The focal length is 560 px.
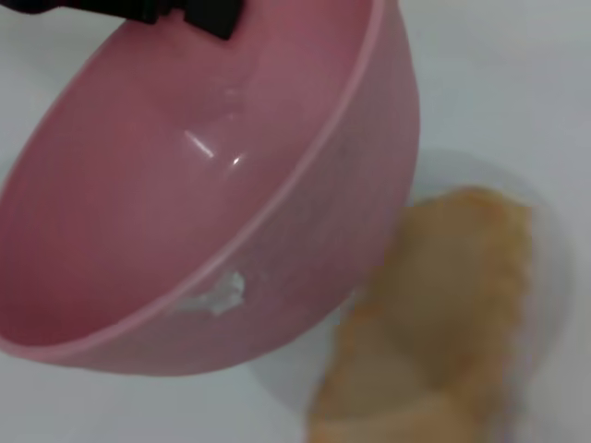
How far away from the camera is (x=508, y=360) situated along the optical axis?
221 millimetres

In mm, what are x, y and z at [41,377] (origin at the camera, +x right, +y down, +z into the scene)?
(-127, 76, 275)

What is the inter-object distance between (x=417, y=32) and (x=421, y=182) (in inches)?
4.69

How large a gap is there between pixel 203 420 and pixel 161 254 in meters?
0.085

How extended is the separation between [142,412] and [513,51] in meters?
0.272

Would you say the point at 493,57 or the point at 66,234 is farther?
the point at 493,57

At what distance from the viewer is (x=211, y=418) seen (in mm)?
242

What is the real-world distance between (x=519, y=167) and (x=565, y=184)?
0.073 ft

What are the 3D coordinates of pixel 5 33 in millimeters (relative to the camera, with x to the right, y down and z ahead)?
(-259, -166, 493)

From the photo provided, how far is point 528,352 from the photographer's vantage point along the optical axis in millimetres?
225

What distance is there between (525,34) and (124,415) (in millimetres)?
295

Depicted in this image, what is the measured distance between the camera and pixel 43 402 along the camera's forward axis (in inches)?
10.51

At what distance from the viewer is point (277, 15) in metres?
0.218

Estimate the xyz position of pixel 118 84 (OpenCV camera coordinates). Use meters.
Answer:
(-0.070, -0.053, 0.216)

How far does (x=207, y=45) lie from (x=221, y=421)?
0.157m

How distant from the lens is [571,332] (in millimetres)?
225

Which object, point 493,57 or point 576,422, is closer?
point 576,422

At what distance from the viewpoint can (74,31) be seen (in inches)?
18.27

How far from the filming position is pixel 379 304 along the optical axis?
0.761 ft

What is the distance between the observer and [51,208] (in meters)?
0.192
